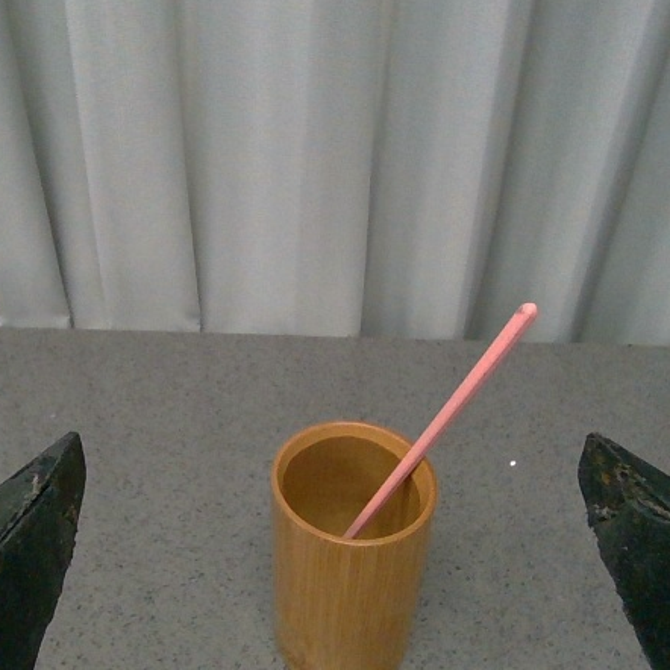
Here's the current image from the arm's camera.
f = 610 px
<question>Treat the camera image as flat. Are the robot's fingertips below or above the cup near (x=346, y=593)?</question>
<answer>above</answer>
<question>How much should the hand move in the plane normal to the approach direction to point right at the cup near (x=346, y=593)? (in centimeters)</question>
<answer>2.8 right, 18.9 down</answer>
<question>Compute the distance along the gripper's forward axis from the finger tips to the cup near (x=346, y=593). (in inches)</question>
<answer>4.1</answer>
